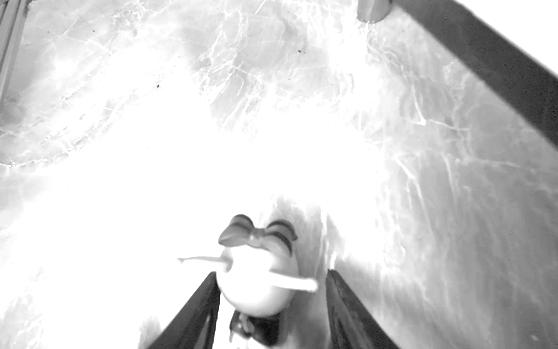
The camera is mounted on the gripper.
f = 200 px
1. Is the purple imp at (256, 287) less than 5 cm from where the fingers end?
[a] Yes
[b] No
a
